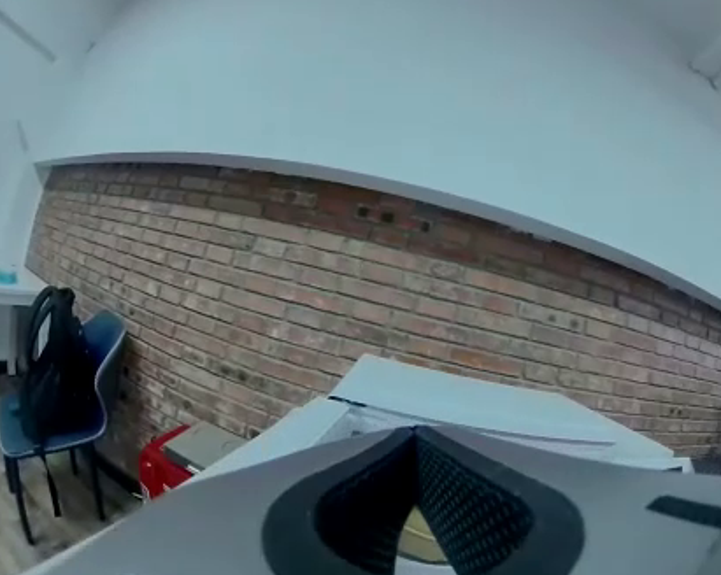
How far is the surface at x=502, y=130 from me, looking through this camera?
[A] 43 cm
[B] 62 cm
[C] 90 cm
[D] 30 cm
[B] 62 cm
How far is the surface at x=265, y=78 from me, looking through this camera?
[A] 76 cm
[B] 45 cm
[A] 76 cm
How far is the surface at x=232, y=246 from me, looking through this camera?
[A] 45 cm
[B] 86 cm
[B] 86 cm
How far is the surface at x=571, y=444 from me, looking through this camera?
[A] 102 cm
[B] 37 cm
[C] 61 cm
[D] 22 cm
[D] 22 cm
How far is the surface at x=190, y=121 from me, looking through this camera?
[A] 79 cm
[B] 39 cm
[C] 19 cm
[A] 79 cm
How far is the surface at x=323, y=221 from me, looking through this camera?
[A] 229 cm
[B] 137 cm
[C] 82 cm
[C] 82 cm
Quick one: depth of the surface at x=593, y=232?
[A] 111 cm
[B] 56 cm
[B] 56 cm
